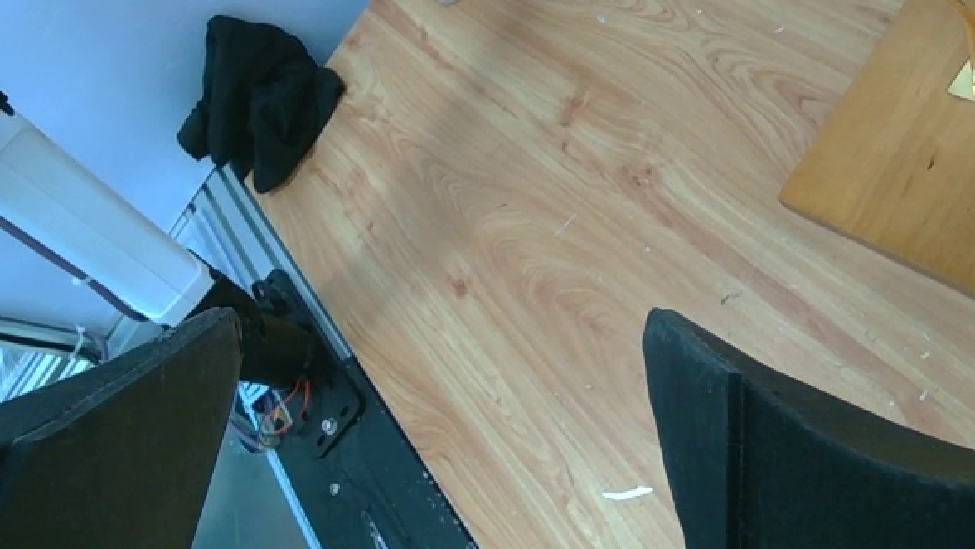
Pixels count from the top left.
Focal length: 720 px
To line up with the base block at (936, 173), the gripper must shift right.
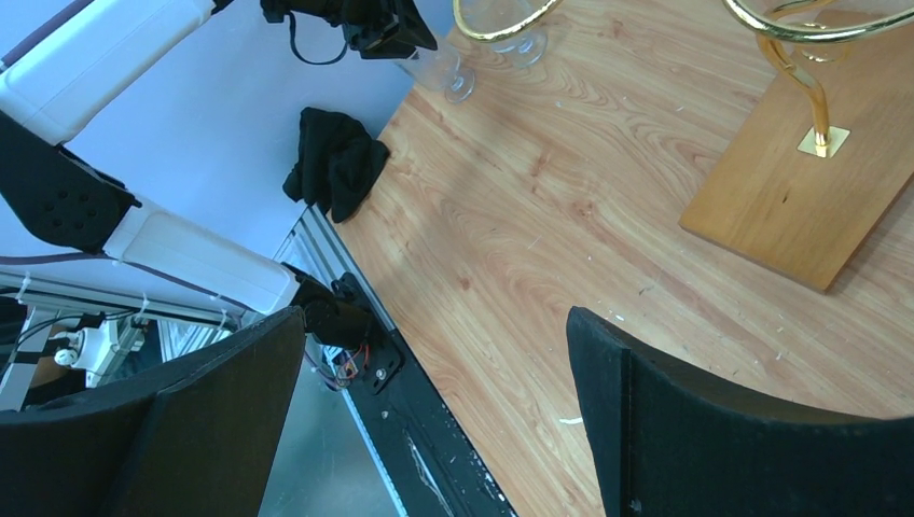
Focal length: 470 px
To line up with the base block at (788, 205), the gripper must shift right.
